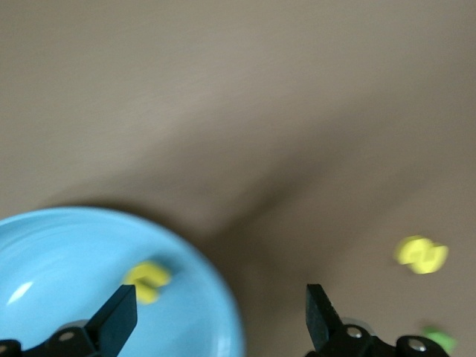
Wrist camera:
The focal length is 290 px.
**Question:** From the fingertips, how far forward (along the gripper axis) is the blue plate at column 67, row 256, in centimeters? Round it. Write numbers in words.
**Answer:** Two centimetres

**Question:** What is the two-direction offset between the gripper axis and the blue plate, in centimeters? Round it. Write numbers in words.
**Answer:** Ten centimetres left, one centimetre up

